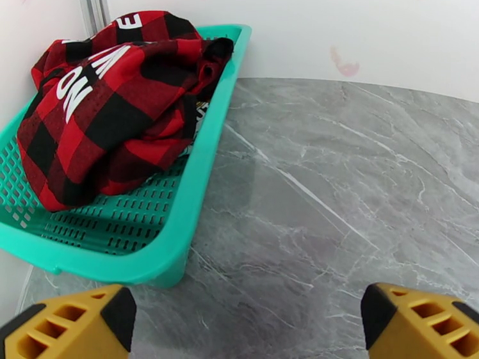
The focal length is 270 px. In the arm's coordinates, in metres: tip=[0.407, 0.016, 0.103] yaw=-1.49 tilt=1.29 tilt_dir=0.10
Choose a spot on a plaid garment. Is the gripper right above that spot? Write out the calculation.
Plaid garment: pixel (109, 120)
Going straight down, the gripper lands at: (258, 342)
Error right in the image: about -0.100 m
Error up in the image: about 0.112 m
Image right, in the arm's axes = (cos(yaw), sin(yaw)) = (cos(-1.49), sin(-1.49)) = (0.081, -0.997)
Image up, in the arm's axes = (-sin(yaw), cos(yaw)) = (0.997, 0.081)
Move = error right * image right + error up * image up = -0.100 * (0.081, -0.997) + 0.112 * (0.997, 0.081) = (0.104, 0.109) m
New position = tip + move = (0.407, 0.016) + (0.104, 0.109) = (0.511, 0.125) m
Distance to move = sqrt(0.104^2 + 0.109^2) = 0.151 m
Lined up (within 0.02 m)? 0.151 >= 0.02, so no
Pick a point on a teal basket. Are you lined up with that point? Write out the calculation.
Teal basket: pixel (132, 238)
Going straight down, the gripper lands at: (258, 342)
Error right in the image: about -0.106 m
Error up in the image: about 0.080 m
Image right, in the arm's axes = (cos(yaw), sin(yaw)) = (cos(-1.49), sin(-1.49)) = (0.081, -0.997)
Image up, in the arm's axes = (-sin(yaw), cos(yaw)) = (0.997, 0.081)
Move = error right * image right + error up * image up = -0.106 * (0.081, -0.997) + 0.080 * (0.997, 0.081) = (0.071, 0.112) m
New position = tip + move = (0.407, 0.016) + (0.071, 0.112) = (0.478, 0.128) m
Distance to move = sqrt(0.071^2 + 0.112^2) = 0.133 m
Lined up (within 0.02 m)? 0.133 >= 0.02, so no
